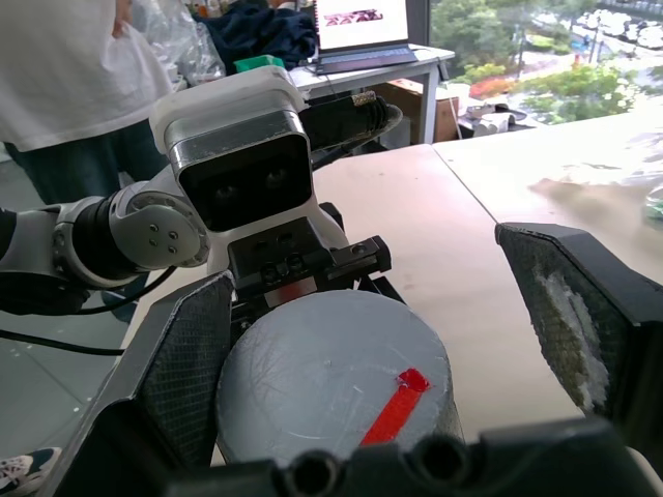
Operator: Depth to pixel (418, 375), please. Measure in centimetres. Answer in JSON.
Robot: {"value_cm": 8}
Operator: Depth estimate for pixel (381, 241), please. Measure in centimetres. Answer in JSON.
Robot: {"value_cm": 16}
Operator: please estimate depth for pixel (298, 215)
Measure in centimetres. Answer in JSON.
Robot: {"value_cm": 16}
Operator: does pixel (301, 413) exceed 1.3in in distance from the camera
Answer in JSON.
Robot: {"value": true}
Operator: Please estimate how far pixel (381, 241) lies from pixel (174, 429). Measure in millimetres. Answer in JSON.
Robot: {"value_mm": 109}
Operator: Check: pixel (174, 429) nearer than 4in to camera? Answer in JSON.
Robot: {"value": true}
